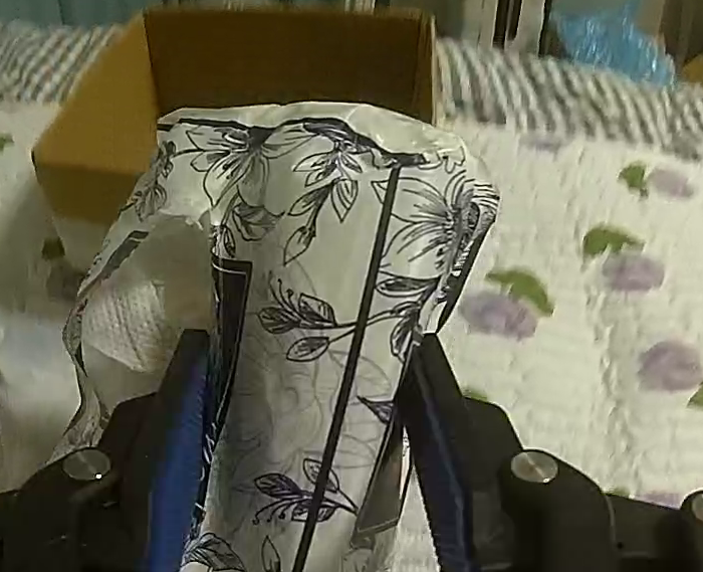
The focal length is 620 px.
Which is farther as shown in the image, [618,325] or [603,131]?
[603,131]

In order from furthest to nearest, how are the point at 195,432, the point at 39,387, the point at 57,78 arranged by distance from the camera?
the point at 57,78
the point at 39,387
the point at 195,432

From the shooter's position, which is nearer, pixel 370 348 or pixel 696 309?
pixel 370 348

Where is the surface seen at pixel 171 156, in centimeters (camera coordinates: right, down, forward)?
(-3.9, -2.8, 12.8)

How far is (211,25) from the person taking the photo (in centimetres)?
42.5

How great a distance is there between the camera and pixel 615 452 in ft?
1.017

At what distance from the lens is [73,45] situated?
631 millimetres

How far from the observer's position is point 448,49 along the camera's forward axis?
61.0 centimetres

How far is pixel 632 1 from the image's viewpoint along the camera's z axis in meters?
1.695

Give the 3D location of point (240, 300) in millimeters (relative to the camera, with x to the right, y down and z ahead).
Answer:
(-20, 3, 112)

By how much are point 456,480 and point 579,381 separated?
0.971ft

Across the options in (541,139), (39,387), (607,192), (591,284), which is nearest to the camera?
(39,387)

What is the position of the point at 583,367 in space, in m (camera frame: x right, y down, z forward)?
(0.140, 0.052, 0.356)

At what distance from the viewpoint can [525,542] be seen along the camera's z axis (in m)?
0.070

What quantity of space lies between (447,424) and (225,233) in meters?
0.058

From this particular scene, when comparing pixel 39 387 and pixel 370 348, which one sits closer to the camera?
pixel 370 348

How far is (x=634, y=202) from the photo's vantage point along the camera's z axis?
0.461 m

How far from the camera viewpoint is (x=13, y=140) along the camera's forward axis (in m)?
0.483

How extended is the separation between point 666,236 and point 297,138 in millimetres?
410

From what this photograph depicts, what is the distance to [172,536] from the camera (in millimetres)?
76

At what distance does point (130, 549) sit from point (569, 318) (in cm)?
36.0

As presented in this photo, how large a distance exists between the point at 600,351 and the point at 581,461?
85 mm

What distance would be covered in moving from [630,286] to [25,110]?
55.1cm
